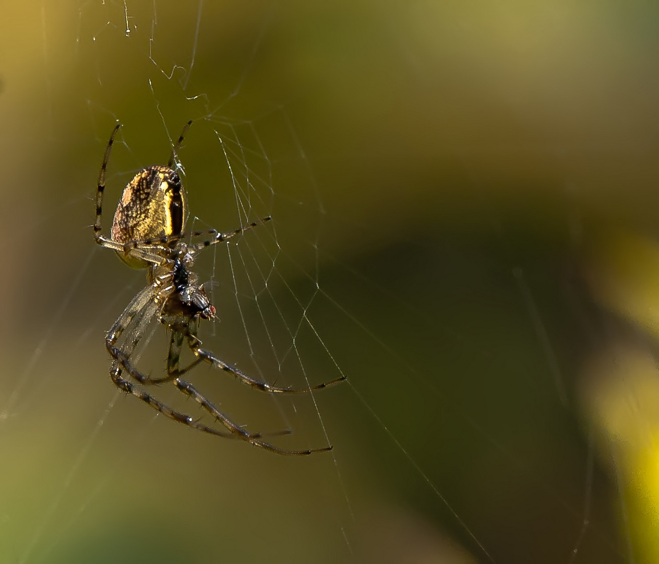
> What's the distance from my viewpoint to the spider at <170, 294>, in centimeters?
2.8 centimeters
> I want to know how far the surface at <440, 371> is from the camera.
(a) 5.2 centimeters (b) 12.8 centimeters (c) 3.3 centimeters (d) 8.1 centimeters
c
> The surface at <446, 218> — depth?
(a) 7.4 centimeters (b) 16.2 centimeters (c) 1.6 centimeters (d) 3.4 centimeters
d
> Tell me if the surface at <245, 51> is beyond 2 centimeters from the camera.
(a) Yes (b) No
a
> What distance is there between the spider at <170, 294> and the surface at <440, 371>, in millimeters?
13 millimeters
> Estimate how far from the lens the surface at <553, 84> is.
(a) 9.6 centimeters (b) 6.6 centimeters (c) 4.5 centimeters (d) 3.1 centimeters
d
